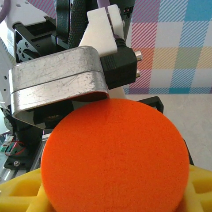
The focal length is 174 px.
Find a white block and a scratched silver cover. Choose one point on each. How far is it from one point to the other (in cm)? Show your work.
White block: pixel (102, 26), depth: about 8.6 cm
Scratched silver cover: pixel (59, 81), depth: about 6.8 cm
Offset across the image: about 3.4 cm
Depth offset = 8.6 - 6.8 = 1.8 cm
Total distance = sqrt(offset across the image^2 + depth offset^2) = sqrt(3.4^2 + 1.8^2) = 3.8 cm
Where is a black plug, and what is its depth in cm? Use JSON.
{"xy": [122, 66], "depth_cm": 7.8}
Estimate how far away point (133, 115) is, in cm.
6.8
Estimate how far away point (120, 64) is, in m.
0.078
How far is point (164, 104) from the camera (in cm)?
63.1
